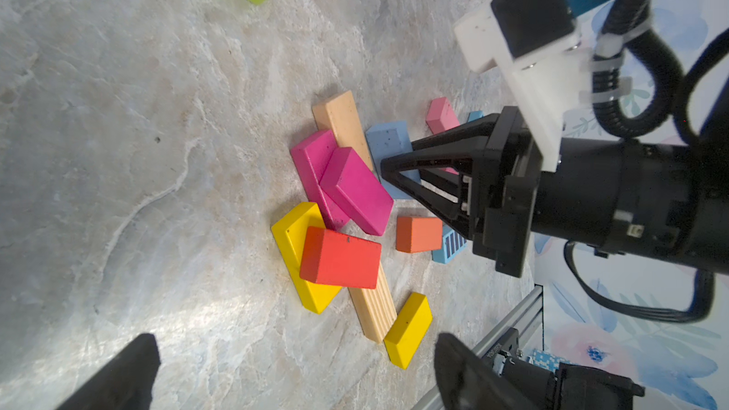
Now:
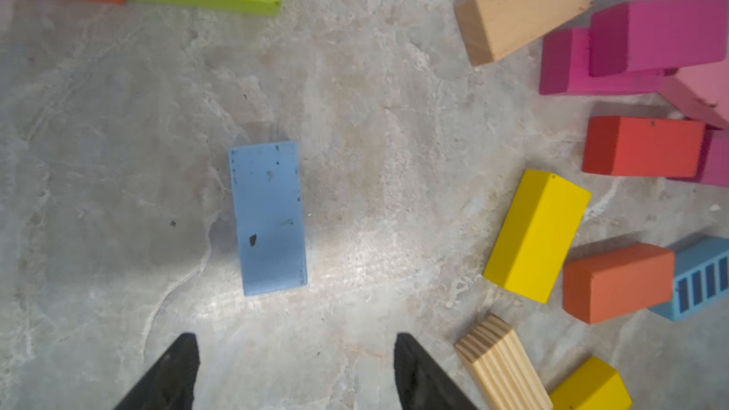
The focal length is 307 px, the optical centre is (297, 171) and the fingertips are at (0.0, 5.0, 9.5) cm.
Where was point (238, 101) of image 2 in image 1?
[225, 54]
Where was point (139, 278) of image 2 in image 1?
[114, 186]
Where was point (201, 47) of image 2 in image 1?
[203, 2]
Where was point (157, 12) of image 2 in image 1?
out of view
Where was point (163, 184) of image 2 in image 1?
[155, 100]
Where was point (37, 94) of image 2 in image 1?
out of view
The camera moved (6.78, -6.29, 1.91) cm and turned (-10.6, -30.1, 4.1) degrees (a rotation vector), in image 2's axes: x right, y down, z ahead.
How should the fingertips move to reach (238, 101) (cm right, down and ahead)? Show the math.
Same point in image 1: (225, 54)
Lens distortion: small
With the camera's turn undone = (225, 54) rotated by (10.6, 30.1, -4.1) degrees = (380, -19)
Shift in x = 380 - 238 = 142 px
Pixels from centre = 380 - 297 = 83 px
Depth = (focal length × move right - pixels from centre × move ahead) / shift = (307 × 6.78 - 83 × 1.91) / 142 = (2081.46 - 158.53) / 142 = 1922.93 / 142 = 13.5 cm
Right of the camera ≈ -2.6 cm
Down from the camera ≈ -2.9 cm
Offset = (right, down, depth) - fingertips = (-2.6, -2.9, 13.5) - (0.0, 5.0, 9.5) = (-2.6, -7.9, 4.0) cm
Between the fingers? no
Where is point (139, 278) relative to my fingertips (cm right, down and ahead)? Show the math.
Same point in image 1: (114, 186)
Lens distortion: small
With the camera's turn undone = (114, 186) rotated by (10.6, 30.1, -4.1) degrees = (292, 136)
Shift in x = 292 - 139 = 153 px
Pixels from centre = 292 - 297 = -5 px
Depth = (focal length × move right - pixels from centre × move ahead) / shift = (307 × 6.78 - (-5) × 1.91) / 153 = (2081.46 - (-9.55)) / 153 = 2091.01 / 153 = 13.7 cm
Right of the camera ≈ -7.0 cm
Down from the camera ≈ 4.5 cm
Offset = (right, down, depth) - fingertips = (-7.0, 4.5, 13.7) - (0.0, 5.0, 9.5) = (-7.0, -0.5, 4.2) cm
Between the fingers? no
